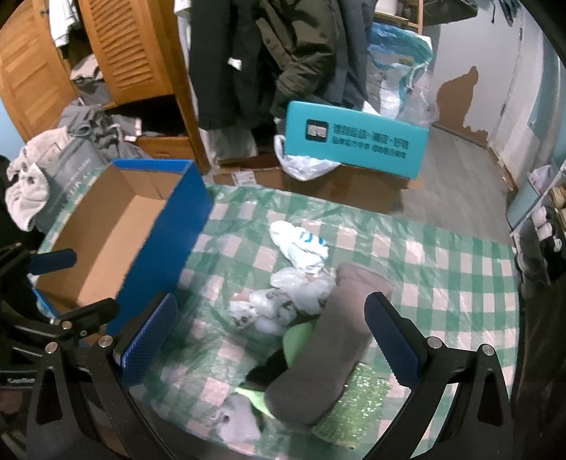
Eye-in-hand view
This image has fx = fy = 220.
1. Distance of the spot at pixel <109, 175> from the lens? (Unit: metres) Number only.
0.348
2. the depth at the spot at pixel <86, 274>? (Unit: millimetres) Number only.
316
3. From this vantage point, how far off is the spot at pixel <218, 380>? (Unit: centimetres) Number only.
23.4
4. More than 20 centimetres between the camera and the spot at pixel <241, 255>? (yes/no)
yes
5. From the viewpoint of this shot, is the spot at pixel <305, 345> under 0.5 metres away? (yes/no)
yes
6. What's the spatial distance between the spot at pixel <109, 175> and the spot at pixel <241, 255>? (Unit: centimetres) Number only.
32.8
